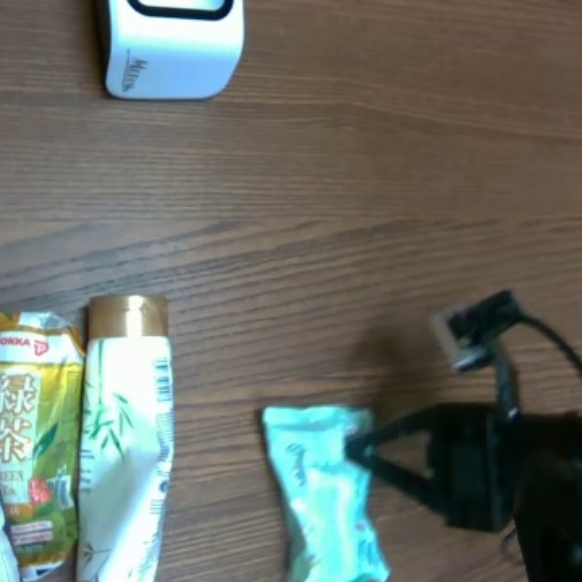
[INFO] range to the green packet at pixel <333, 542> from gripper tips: 297 mm
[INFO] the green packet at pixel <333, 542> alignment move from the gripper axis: right 70 mm / down 233 mm
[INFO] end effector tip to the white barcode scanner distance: 304 mm
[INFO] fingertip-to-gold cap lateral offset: left 60 mm
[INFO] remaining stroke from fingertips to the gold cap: 196 mm
